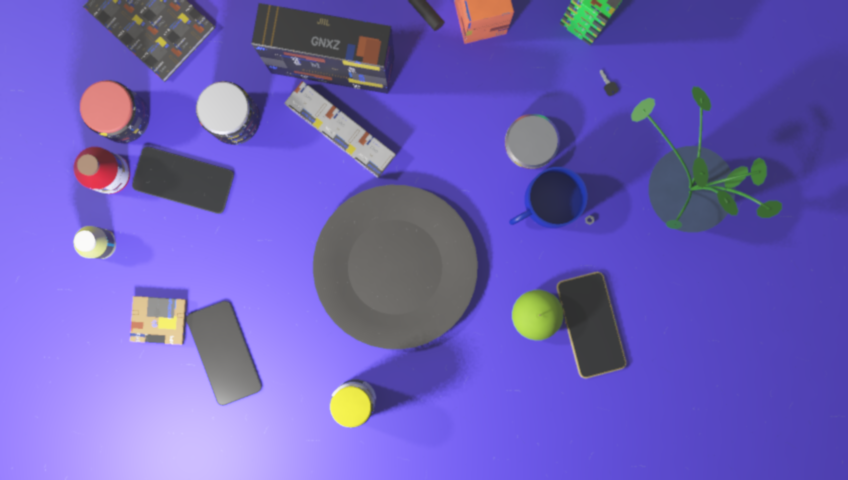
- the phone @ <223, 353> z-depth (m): 2.4
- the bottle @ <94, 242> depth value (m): 2.3
